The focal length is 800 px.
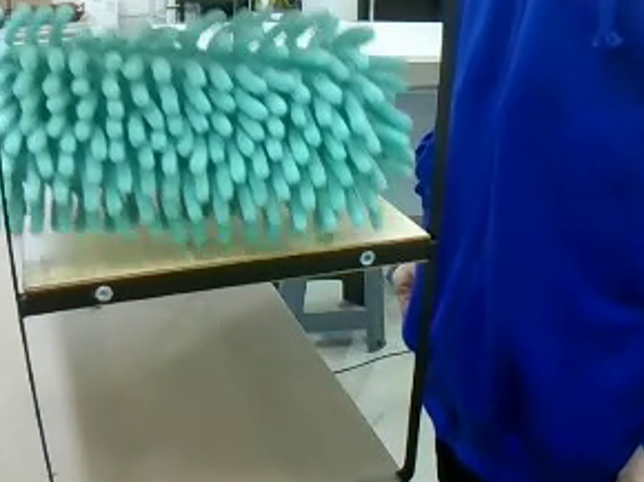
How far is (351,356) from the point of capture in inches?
91.18

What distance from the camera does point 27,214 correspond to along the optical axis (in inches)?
13.50

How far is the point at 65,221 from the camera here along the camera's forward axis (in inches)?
13.74

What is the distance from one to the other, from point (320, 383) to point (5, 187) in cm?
30.8

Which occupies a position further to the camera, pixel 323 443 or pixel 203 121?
pixel 323 443

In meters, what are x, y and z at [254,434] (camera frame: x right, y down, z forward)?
(-0.045, 0.127, 0.515)

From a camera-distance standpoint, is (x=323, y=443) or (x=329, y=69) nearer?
(x=329, y=69)

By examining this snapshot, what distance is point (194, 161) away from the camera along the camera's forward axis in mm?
346

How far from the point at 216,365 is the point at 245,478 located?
0.442 feet

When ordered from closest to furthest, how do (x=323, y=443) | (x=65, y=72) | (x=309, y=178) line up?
(x=65, y=72)
(x=309, y=178)
(x=323, y=443)

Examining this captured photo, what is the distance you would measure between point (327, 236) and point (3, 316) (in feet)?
1.23

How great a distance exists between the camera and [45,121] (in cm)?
33.2

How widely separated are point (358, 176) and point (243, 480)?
21.1 centimetres

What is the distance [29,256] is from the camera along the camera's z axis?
366 mm

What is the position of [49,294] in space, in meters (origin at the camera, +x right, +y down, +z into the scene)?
(-0.121, 0.023, 0.342)

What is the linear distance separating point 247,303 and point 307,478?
0.785ft

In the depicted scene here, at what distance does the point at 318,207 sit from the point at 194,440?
0.21 m

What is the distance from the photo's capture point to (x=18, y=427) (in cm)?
50.2

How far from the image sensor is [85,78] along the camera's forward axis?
0.33 meters

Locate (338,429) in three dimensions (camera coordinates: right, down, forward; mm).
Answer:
(11, 126, 523)

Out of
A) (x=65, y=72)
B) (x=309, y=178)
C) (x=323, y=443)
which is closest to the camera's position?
(x=65, y=72)

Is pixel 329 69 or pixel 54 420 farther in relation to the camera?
pixel 54 420

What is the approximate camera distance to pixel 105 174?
341 mm
